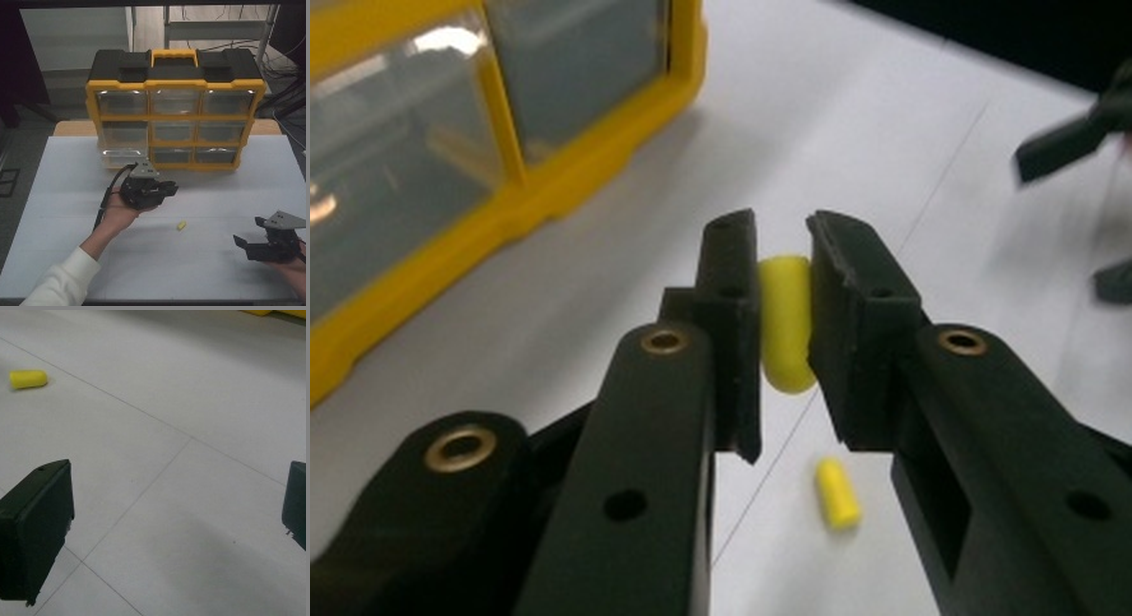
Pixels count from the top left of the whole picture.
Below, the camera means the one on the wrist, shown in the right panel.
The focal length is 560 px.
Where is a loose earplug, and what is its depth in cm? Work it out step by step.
Pixel: (834, 493)
Edges: (823, 457), (847, 530)
Apparent span = sqrt((847 - 823)**2 + (530 - 457)**2) = 77 px
True span ~ 2.7 cm
Depth = focal length * true span / apparent span = 560 * 2.7 / 77 = 19.6 cm
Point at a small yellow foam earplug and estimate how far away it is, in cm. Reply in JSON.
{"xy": [786, 319], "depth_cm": 9.4}
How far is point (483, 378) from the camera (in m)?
0.22
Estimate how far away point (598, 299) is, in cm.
25.2
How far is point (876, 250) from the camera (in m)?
0.10
